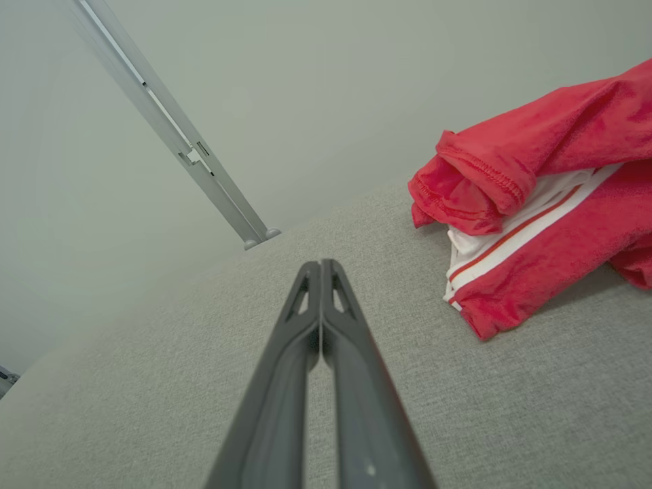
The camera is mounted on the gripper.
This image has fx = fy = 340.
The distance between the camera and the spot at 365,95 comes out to 70.2 cm.
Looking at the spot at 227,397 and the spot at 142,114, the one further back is the spot at 142,114.
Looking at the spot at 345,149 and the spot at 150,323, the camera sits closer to the spot at 150,323.
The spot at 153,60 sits 64.2 cm from the camera.
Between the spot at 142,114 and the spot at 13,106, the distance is 28.3 cm.
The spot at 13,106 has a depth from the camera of 66.1 cm.
